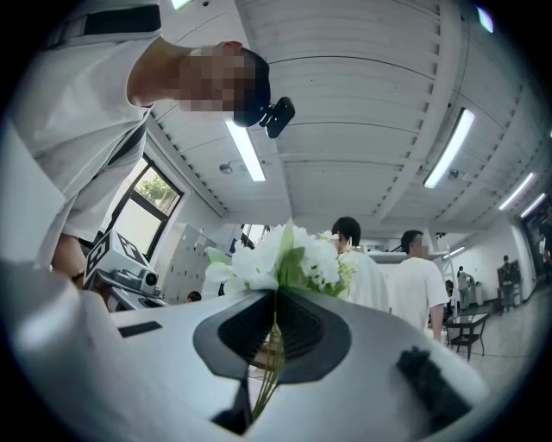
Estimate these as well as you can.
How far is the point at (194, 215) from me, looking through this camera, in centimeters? The point at (194, 215) lies at roughly 265.8 cm from the camera.
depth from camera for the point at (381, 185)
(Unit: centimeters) The distance between the lens and the point at (381, 185) is 186.3 cm.
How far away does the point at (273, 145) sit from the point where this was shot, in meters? The z-distance from the camera to the point at (273, 145) is 1.493 m.
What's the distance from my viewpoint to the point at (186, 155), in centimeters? The point at (186, 155) lies at roughly 202.1 cm from the camera.
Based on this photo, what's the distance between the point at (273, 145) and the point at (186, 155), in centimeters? The actual distance between the point at (273, 145) and the point at (186, 155) is close to 178.4 cm.
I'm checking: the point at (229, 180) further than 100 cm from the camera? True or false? True.
